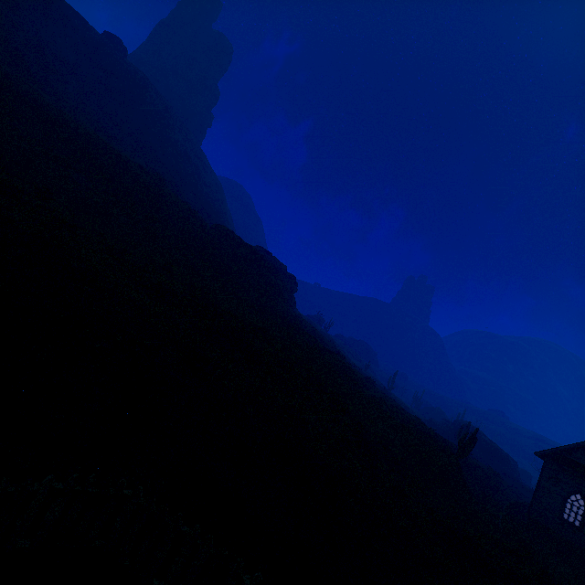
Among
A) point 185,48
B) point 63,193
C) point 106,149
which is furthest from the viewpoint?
point 185,48

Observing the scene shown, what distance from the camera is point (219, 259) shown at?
99.3 feet

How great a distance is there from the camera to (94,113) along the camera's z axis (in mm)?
34656

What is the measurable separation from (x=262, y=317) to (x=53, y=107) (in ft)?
78.6

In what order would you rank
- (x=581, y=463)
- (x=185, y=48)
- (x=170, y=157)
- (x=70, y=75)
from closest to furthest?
1. (x=581, y=463)
2. (x=70, y=75)
3. (x=170, y=157)
4. (x=185, y=48)

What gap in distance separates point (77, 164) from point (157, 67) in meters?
51.3

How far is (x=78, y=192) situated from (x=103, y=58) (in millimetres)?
33587

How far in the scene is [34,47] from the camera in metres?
29.2

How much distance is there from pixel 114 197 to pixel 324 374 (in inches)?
802

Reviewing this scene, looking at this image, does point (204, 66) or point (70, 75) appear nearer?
point (70, 75)

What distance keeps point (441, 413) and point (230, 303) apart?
215 feet

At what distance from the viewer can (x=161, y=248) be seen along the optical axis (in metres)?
23.1

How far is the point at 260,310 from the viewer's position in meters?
28.0

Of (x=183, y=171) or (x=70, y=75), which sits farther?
(x=183, y=171)

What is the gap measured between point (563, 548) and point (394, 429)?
12773 millimetres

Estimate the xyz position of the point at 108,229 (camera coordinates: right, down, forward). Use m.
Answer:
(-12.23, -4.16, 19.42)

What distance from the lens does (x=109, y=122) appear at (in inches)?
1435

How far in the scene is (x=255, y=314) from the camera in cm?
2603

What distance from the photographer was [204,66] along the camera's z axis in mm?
60719

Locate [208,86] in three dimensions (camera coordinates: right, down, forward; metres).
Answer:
(-17.50, -43.12, 61.19)

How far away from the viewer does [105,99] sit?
37.8m

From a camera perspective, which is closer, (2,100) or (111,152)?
(2,100)

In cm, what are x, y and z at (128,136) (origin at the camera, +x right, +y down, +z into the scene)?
(-2154, -2046, 3841)
